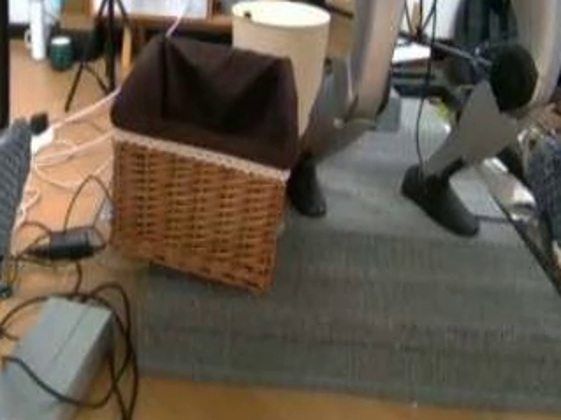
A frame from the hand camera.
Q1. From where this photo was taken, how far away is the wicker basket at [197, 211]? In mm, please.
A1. roughly 983 mm

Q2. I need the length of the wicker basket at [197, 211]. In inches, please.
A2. roughly 11.2 in

